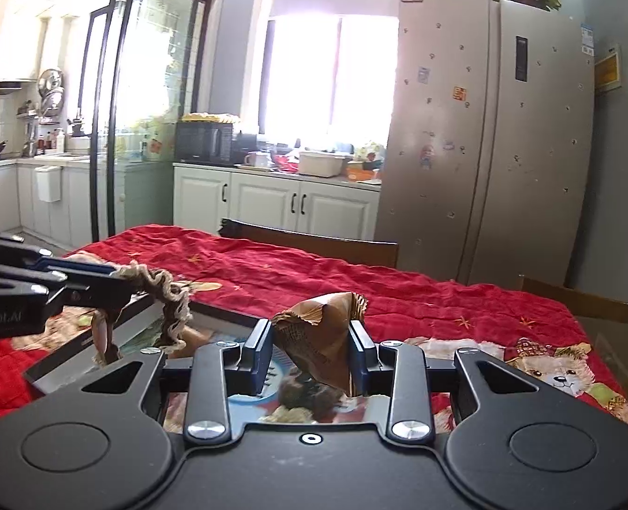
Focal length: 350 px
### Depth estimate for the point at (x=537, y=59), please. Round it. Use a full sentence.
The camera sees the point at (x=537, y=59) at a depth of 105 cm.

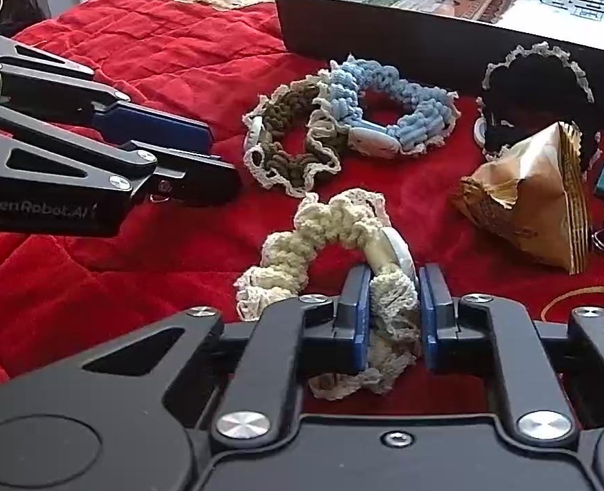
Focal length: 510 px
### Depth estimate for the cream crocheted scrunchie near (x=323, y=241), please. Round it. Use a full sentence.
The camera sees the cream crocheted scrunchie near (x=323, y=241) at a depth of 16 cm.

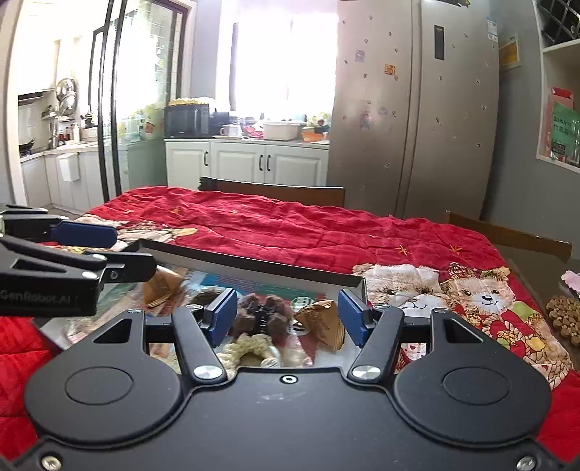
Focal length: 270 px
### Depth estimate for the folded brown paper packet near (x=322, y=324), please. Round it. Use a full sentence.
The camera sees the folded brown paper packet near (x=322, y=324) at a depth of 25 cm.

